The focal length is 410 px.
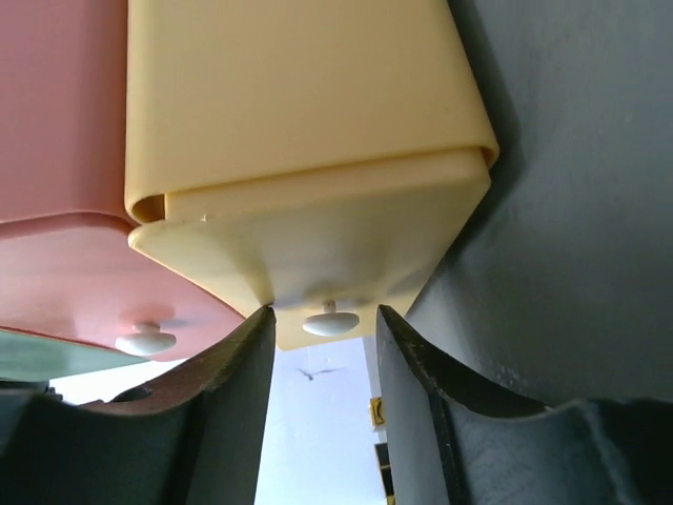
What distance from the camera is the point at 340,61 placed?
7.6cm

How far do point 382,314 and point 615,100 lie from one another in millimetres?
90

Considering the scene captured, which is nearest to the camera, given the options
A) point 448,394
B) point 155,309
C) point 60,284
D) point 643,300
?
point 643,300

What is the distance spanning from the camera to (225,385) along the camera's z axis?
3.10 inches

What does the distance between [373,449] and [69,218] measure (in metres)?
0.83

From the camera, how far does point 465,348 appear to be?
13.2cm

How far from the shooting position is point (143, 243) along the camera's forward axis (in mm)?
78

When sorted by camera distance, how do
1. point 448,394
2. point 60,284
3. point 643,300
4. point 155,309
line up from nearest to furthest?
point 643,300 < point 448,394 < point 60,284 < point 155,309

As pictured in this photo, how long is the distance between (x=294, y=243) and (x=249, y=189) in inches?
0.76

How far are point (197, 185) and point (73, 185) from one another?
24 millimetres

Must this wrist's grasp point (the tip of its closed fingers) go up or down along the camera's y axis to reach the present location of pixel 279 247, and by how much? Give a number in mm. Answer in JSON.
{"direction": "up", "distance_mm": 22}

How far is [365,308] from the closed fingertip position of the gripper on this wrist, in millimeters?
22

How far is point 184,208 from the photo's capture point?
0.07 meters

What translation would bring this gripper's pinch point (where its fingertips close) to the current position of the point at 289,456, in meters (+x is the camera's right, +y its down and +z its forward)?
(-0.088, 0.374, 0.659)

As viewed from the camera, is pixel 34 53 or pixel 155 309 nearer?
pixel 34 53

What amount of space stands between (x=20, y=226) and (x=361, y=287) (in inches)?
3.50

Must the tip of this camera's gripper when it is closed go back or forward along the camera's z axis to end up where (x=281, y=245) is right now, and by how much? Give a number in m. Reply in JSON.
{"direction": "back", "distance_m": 0.060}

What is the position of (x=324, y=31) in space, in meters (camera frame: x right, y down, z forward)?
(-0.002, -0.043, 0.079)

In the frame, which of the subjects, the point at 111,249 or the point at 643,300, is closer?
the point at 643,300

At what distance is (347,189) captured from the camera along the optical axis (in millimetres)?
72

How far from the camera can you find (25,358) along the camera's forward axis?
0.602ft

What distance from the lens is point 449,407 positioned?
63mm

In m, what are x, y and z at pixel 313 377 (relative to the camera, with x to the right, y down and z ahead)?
(-0.045, 0.240, 0.817)

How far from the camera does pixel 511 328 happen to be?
94mm

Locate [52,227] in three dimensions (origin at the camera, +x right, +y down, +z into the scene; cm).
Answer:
(-5.3, -0.5, 7.6)

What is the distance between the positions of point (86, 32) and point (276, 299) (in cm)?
8.3

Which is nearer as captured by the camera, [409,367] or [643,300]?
[643,300]
